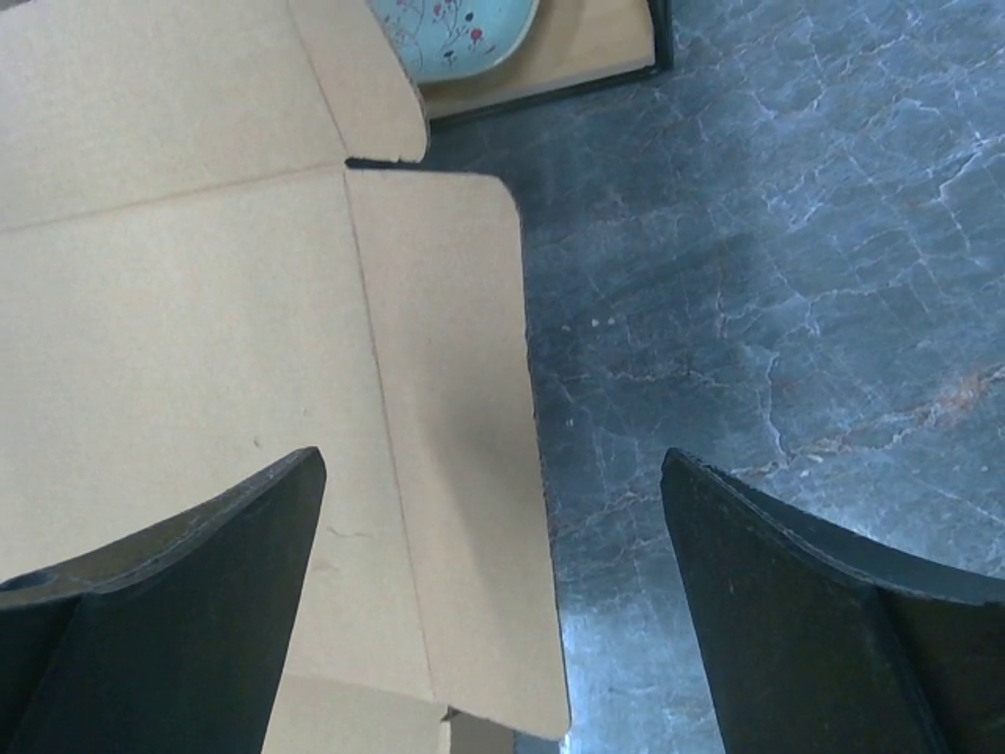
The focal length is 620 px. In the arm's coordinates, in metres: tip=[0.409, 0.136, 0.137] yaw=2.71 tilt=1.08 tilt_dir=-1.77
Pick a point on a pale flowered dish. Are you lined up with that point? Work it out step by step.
Pale flowered dish: at (457, 32)
Where the gripper would land if lowered straight down: (512, 465)
Error right in the picture ≈ -0.054 m
Error up in the picture ≈ 0.200 m
Picture right, in the arm's axes = (cos(yaw), sin(yaw)) = (cos(2.71), sin(2.71)) = (-0.908, 0.418)
Picture up, in the arm's axes = (-sin(yaw), cos(yaw)) = (-0.418, -0.908)
Move = error right · picture right + error up · picture up = -0.054 · (-0.908, 0.418) + 0.200 · (-0.418, -0.908) = (-0.035, -0.204) m
New position = tip + move = (0.409, 0.136) + (-0.035, -0.204) = (0.374, -0.068) m
Length of the move = √((-0.035)² + (-0.204)²) = 0.207 m
Lined up (within 0.02 m)? 0.207 ≥ 0.02, so no
